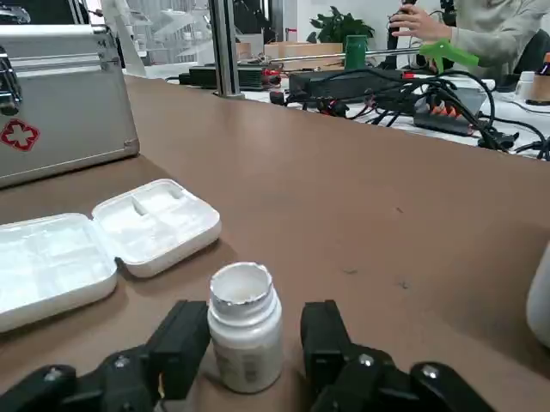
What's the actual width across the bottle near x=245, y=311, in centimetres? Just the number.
3
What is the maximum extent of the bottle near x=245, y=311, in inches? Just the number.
2
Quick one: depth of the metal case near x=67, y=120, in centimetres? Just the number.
38
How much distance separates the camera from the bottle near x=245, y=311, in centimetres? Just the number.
13
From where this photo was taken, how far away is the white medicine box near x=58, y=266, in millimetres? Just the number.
219
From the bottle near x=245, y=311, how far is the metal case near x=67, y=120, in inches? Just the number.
14
